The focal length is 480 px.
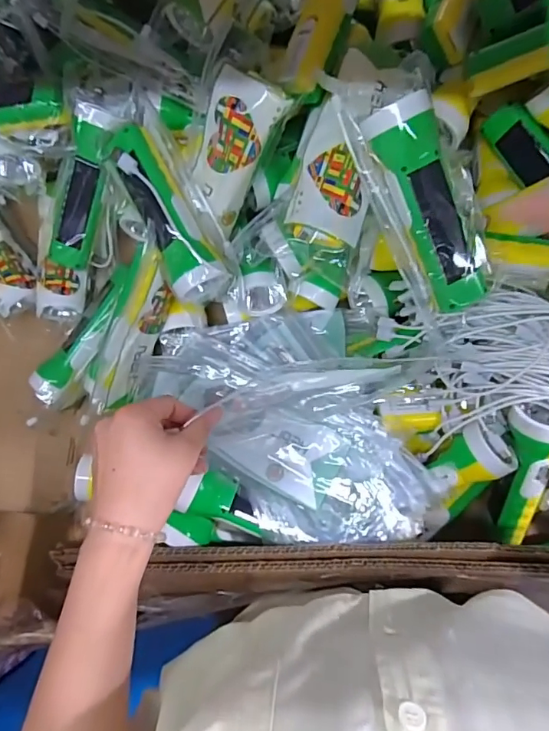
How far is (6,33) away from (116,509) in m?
0.52

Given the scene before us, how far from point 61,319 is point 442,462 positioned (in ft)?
1.45

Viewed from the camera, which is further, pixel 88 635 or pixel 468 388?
pixel 468 388

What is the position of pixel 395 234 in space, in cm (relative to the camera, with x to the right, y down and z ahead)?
(9.8, -10.6, 38.6)

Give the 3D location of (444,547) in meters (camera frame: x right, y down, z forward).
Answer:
(0.142, 0.152, 0.398)

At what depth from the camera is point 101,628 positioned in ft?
0.94

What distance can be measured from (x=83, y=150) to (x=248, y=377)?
27.1 centimetres

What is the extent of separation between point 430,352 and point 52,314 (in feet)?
1.35

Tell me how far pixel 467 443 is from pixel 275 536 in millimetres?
189

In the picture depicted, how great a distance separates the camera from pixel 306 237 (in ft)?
1.25

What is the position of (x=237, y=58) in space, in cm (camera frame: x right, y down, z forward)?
(-3.1, -25.4, 39.5)

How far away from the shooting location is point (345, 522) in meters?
0.43

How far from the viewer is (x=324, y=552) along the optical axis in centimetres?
41.1

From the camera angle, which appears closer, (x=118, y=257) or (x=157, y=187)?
(x=157, y=187)

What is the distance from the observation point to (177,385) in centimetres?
47.9

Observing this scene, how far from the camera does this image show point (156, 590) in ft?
1.44

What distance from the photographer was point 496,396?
0.41 m

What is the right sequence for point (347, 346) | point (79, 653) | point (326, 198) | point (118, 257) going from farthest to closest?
point (118, 257) → point (347, 346) → point (326, 198) → point (79, 653)

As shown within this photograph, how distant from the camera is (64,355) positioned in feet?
1.70

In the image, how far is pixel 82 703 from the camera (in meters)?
0.27

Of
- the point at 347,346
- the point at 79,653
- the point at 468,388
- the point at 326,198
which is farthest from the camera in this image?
the point at 347,346

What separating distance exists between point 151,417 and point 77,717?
0.580ft

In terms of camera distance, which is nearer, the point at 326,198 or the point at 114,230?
the point at 326,198
